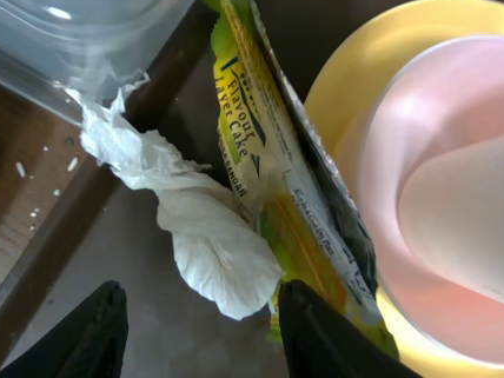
[request] If a robot used the yellow-green wrapper located at (262, 166)'s position as its estimate of where the crumpled white tissue located at (186, 225) is, which way would that estimate be off in the image, left or right?
[reply] right
[request] Which side of the yellow-green wrapper located at (262, 166), right or left as the camera sees it, would you poke so that it slides closer to the crumpled white tissue located at (186, 225)?
[reply] right
[request] If you had to point to where the yellow plate located at (344, 72) isn't, would you point left or right of centre?
[reply] left
